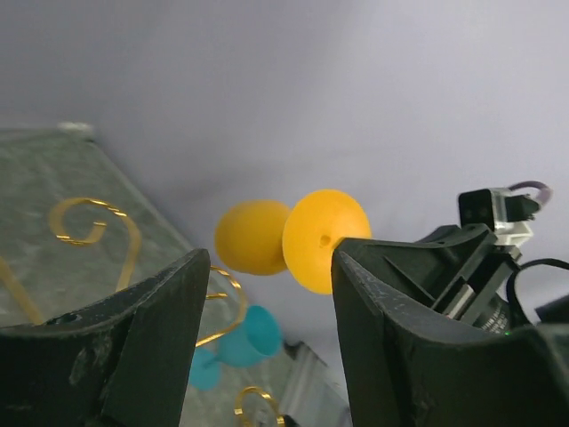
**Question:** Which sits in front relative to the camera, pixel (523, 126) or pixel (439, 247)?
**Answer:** pixel (439, 247)

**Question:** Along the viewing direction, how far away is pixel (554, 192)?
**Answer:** 592 mm

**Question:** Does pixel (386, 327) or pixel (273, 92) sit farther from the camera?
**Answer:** pixel (273, 92)

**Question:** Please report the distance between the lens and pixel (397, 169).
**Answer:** 640 mm

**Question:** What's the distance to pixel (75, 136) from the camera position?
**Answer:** 731 mm

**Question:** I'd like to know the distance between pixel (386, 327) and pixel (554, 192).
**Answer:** 682 mm

